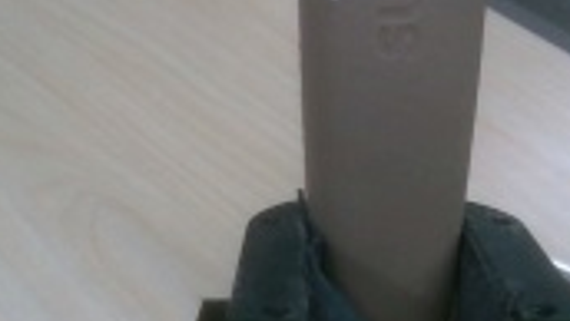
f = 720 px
Am I right that the spot at 51,289 is closer to the camera than the beige utensil handle seen at 392,147, or not? (yes/no) -> no
The spot at 409,213 or the spot at 144,253: which one is nearer the camera? -> the spot at 409,213
is the spot at 230,213 more distant from the lens than the spot at 81,14
(yes/no) -> no
How far is the spot at 256,143 from where the picture was taken (millimetres)? -> 379 mm
Give me the direct distance from the beige utensil handle seen at 392,147 to the spot at 51,289. (in millimetres) -> 248 mm
If you stretched a string from the spot at 230,213 straight to the spot at 409,213, how long would it be (millimetres)? -> 260 mm
